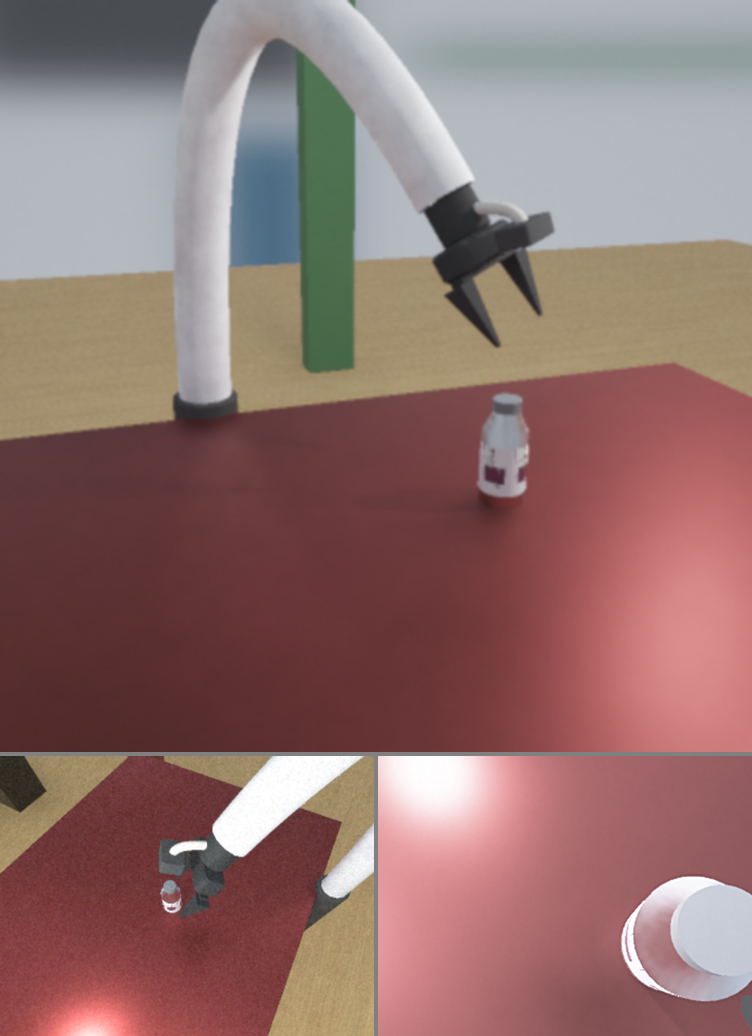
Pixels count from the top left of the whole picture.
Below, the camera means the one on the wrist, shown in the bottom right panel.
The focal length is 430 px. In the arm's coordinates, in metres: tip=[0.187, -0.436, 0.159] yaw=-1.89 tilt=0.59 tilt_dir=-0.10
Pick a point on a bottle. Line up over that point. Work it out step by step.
Bottle: pixel (697, 938)
Where the gripper would land: (562, 981)
Error right in the picture ~ 0.052 m
Error up in the picture ~ 0.016 m
Picture right, in the arm's axes = (cos(yaw), sin(yaw)) = (cos(-1.89), sin(-1.89)) = (-0.314, -0.949)
Picture up, in the arm's axes = (-sin(yaw), cos(yaw)) = (0.949, -0.314)
Move = error right * picture right + error up * picture up = 0.052 * (-0.314, -0.949) + 0.016 * (0.949, -0.314) = (-0.001, -0.054) m
Goal = tip + move = (0.187, -0.436) + (-0.001, -0.054) = (0.186, -0.490) m
Distance to move = sqrt((-0.001)**2 + (-0.054)**2) = 0.054 m
Lined up before moving (within 0.02 m)? 0.054 >= 0.02, so no
